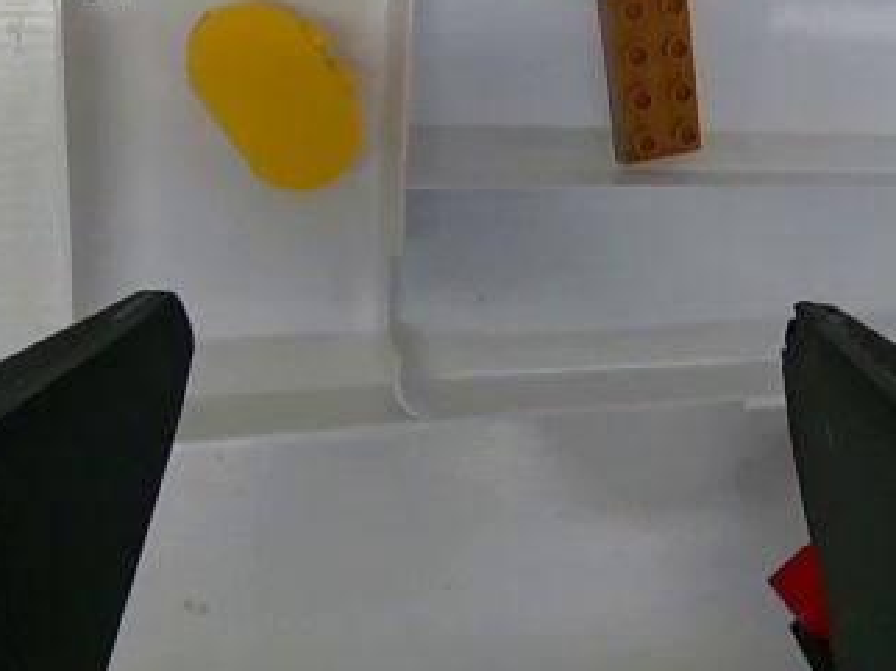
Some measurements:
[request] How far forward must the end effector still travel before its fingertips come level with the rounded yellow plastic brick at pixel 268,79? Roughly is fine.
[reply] The rounded yellow plastic brick at pixel 268,79: 16 centimetres.
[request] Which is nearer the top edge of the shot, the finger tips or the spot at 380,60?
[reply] The spot at 380,60 is nearer the top of the shot than the finger tips.
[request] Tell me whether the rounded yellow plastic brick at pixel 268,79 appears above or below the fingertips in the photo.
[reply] In the photo, the rounded yellow plastic brick at pixel 268,79 is above the fingertips.
